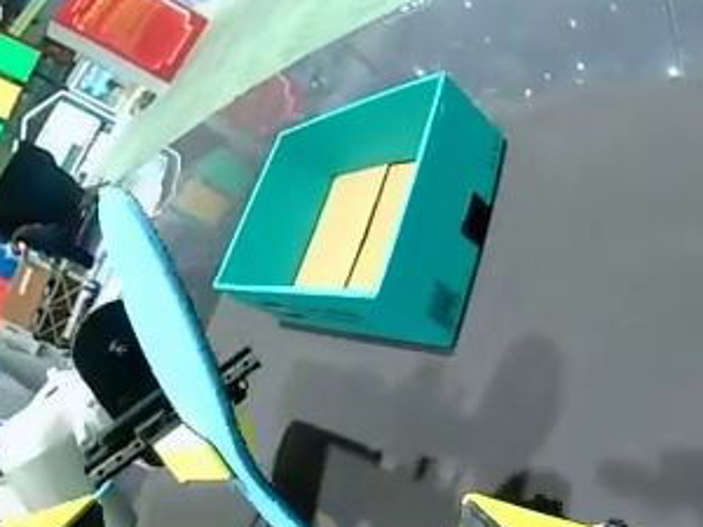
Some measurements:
Which is the more distant of the point at 137,256 and the point at 19,1? -> the point at 19,1
Which is the more distant of the point at 654,324 and the point at 640,106? -> the point at 640,106
Which is the more distant of the point at 120,315 and the point at 479,422? -> the point at 479,422
Find the depth of the point at 319,371. In cm, please. -> 70.6 centimetres
I'd like to know the distance between the point at 19,1 and the point at 640,106. In cm, please. -> 895.2 centimetres
How far off is the point at 654,324 from the point at 319,371 in cm? -> 46.4 centimetres
How far apart are the point at 120,315 and the point at 479,422 in real space, point to point in cm? -> 36.8 centimetres
